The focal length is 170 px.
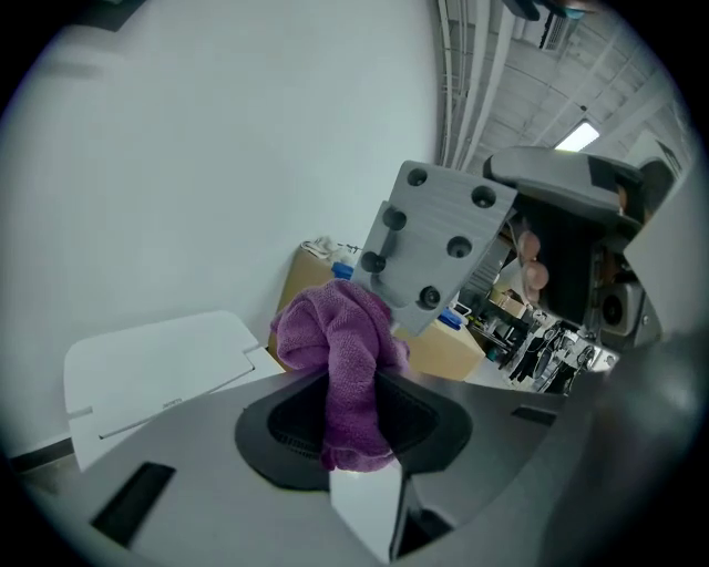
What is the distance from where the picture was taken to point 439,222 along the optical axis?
76 millimetres

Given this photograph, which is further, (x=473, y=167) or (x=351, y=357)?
(x=473, y=167)

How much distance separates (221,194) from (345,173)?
52.0 cm

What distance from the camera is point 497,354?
2269 millimetres

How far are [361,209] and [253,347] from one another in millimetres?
904

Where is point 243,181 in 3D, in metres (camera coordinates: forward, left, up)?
(0.333, 0.271, 0.256)

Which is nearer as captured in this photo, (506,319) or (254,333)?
(254,333)

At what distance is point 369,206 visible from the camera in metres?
1.028

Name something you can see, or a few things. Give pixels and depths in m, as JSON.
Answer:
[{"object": "cloth", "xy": [346, 356], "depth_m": 0.088}]

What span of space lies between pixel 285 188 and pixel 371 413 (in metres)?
0.569

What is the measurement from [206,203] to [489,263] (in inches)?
145.46

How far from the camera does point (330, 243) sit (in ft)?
2.454

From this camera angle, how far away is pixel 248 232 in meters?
0.428

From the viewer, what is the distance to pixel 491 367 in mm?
2115

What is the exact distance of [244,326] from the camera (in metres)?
0.363

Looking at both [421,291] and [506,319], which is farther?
[506,319]

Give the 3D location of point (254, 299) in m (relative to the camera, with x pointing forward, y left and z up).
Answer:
(0.576, 0.369, -0.058)

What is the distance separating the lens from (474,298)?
8.879 ft
